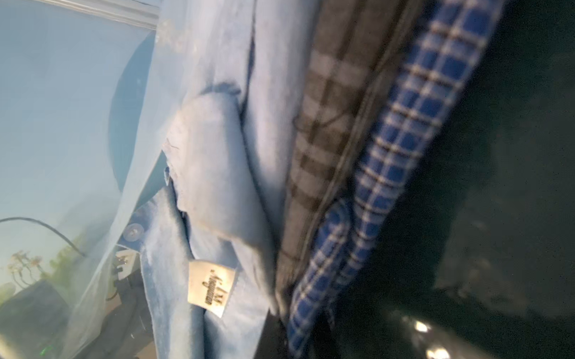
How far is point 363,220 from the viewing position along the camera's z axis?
0.07m

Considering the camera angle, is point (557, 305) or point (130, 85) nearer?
point (557, 305)

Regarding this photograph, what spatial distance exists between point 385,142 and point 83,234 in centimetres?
66.8

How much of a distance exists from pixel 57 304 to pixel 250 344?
0.28 m

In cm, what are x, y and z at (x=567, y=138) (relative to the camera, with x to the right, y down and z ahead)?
(4.8, -0.7, 4.2)

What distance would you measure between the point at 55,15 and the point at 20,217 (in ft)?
1.23

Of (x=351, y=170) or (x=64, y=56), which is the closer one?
(x=351, y=170)

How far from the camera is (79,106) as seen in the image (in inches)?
19.14

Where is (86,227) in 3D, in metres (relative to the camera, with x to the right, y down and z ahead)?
(-0.440, 0.098, 0.517)

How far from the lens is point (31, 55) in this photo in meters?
0.44

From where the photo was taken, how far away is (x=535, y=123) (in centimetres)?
4.5

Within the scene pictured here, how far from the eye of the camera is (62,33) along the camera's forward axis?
45.9cm

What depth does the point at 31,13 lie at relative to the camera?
436 mm

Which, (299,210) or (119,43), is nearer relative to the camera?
(299,210)

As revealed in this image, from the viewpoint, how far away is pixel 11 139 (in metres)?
0.45

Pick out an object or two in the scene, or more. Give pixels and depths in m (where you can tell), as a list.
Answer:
- bag [90,288]
- pale blue shirt [216,151]: 0.087 m
- white label [210,288]: 0.127 m
- looped black cable [18,218]
- blue wall [16,102]: 0.444 m

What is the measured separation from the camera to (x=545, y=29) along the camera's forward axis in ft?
0.14

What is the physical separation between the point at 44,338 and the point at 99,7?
0.53m
